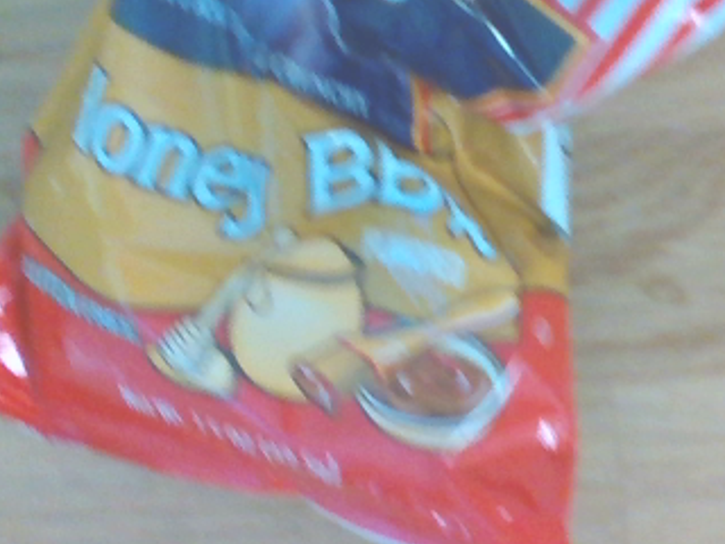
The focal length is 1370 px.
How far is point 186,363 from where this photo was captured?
0.234 metres

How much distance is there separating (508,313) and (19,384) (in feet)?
0.280

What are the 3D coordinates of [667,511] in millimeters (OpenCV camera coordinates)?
(62, 49, 277)

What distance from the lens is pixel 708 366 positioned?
280 millimetres

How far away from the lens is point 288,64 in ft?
0.772

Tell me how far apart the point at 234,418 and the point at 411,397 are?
0.100ft

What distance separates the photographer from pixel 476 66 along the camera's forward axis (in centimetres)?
24.1

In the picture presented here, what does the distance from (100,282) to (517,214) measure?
0.072 meters

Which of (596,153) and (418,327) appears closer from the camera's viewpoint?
(418,327)

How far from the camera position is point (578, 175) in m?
0.283

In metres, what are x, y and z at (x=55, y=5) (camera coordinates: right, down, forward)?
(-0.063, -0.055, 0.285)

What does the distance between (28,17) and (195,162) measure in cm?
7.4

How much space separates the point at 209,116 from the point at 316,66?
0.066 ft

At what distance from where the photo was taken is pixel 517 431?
23.7cm

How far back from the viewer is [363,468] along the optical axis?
239mm

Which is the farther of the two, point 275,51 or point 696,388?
point 696,388

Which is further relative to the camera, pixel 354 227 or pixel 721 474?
pixel 721 474

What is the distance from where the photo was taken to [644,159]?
0.283 metres

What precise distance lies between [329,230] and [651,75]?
9.0cm

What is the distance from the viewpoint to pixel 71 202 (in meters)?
0.234

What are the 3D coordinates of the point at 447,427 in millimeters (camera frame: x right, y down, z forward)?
(15, 27, 235)
